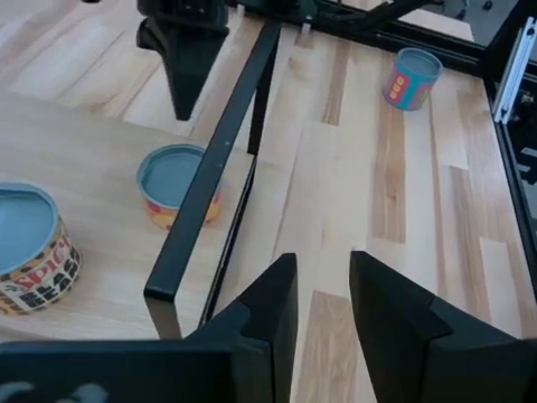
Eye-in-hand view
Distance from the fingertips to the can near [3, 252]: 19.7 cm.
